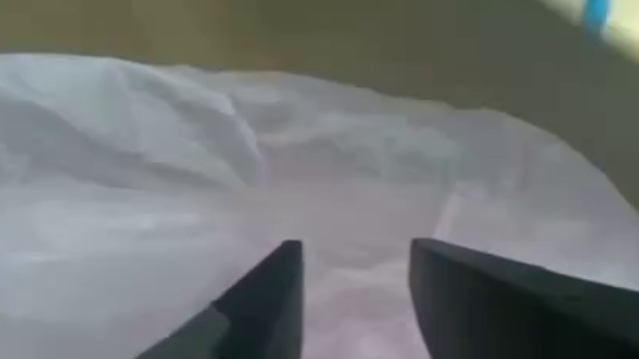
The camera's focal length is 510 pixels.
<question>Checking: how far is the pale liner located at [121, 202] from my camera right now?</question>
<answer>29.8 cm</answer>
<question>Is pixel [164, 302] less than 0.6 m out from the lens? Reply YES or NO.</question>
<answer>YES</answer>
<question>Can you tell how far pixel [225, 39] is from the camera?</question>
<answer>32.4 cm</answer>
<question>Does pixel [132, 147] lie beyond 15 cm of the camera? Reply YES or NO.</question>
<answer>YES</answer>
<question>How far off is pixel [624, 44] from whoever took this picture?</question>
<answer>32.6 cm</answer>
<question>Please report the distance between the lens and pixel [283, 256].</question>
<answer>9.6 cm</answer>
